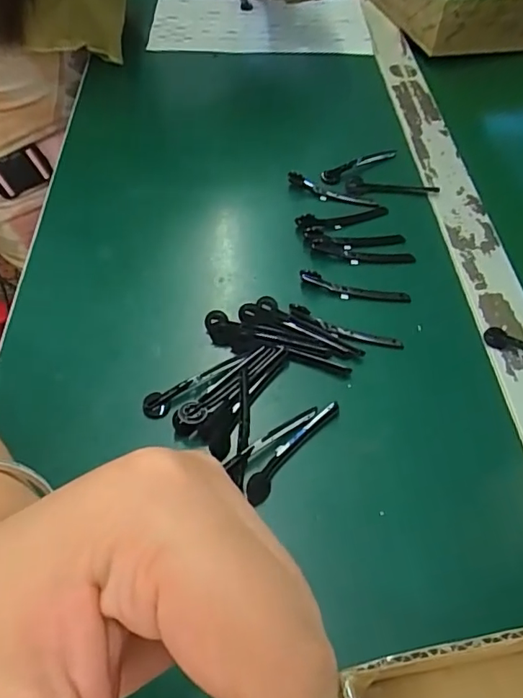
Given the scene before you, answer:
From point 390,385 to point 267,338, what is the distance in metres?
0.079

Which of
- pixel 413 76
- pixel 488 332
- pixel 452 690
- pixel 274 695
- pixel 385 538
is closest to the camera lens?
pixel 274 695

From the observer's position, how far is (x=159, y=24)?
566 millimetres

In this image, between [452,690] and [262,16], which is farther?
[262,16]

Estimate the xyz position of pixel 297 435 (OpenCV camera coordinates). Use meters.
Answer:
(0.019, 0.047, 0.283)

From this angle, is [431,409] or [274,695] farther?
[431,409]

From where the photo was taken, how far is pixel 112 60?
0.518 meters

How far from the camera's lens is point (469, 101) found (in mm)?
581

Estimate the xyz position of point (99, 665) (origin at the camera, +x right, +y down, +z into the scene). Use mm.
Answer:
(-29, 57, 94)

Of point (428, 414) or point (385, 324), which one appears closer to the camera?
point (428, 414)

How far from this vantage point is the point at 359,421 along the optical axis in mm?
295

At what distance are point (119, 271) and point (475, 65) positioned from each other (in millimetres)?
460

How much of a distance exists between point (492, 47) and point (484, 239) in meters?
0.308

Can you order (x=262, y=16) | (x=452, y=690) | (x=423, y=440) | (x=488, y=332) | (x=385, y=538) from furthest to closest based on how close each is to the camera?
1. (x=262, y=16)
2. (x=488, y=332)
3. (x=423, y=440)
4. (x=385, y=538)
5. (x=452, y=690)

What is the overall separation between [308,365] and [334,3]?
502 millimetres

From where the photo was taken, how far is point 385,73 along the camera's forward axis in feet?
1.719

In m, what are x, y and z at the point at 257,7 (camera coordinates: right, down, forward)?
(-0.005, -0.397, 0.606)

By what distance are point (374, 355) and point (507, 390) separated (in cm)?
8.0

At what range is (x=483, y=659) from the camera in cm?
21.7

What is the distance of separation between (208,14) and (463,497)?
1.902 feet

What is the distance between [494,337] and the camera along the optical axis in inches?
12.90

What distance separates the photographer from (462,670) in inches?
8.47

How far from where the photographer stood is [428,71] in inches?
22.32
